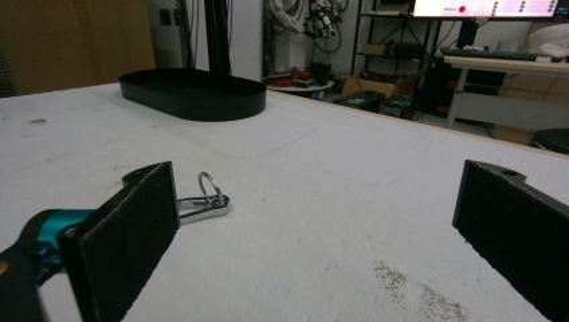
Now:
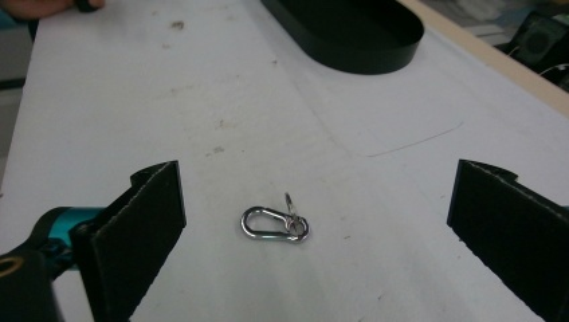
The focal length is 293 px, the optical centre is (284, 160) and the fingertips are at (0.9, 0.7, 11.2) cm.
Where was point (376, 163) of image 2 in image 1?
[266, 158]
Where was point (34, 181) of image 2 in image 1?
out of view
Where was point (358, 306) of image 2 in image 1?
[294, 232]
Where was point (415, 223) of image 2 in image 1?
[310, 180]
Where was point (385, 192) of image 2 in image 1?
[281, 170]
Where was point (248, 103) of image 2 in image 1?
[139, 152]
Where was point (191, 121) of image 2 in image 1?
[79, 173]
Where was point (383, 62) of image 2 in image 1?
[245, 108]
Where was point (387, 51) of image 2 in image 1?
[244, 98]
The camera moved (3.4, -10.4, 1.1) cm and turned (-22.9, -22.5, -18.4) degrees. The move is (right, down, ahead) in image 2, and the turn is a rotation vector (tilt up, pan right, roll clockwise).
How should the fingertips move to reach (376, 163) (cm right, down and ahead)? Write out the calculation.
Match in image 1: (266, 158)
Lens distortion: small
With the camera's turn undone = (266, 158) rotated by (22.9, 22.5, 18.4) degrees = (411, 45)
Shift in y = 45 − 163 = -118 px
Pixels from centre = 45 − 160 = -115 px
Depth = (focal length × move down − pixels from centre × move ahead) / shift = (293 × (-10.4) − (-115) × 1.1) / (-118) = (-3047.2 − (-126.5)) / (-118) = -2920.7 / (-118) = 24.8 cm
Right of the camera = (x − centre x) × depth / focal length = (376 − 284) × 24.8 / 293 = 7.8 cm
Down from the camera = (y − centre y) × depth / focal length = (163 − 160) × 24.8 / 293 = 0.3 cm
Offset = (right, down, depth) − fingertips = (7.8, 0.3, 24.8) − (0.9, 0.7, 11.2) = (6.9, -0.4, 13.6) cm
Would closing now pinch that exact spot? no
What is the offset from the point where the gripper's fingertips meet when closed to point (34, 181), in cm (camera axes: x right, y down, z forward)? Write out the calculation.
Match in image 1: out of view, so can't triangulate
Depth ≈ 22.5 cm
Right of the camera ≈ -19.4 cm
Down from the camera ≈ 1.7 cm
Offset = (right, down, depth) − fingertips = (-19.4, 1.7, 22.5) − (0.9, 0.7, 11.2) = (-20.3, 1.0, 11.3) cm
Would closing now pinch that exact spot? no
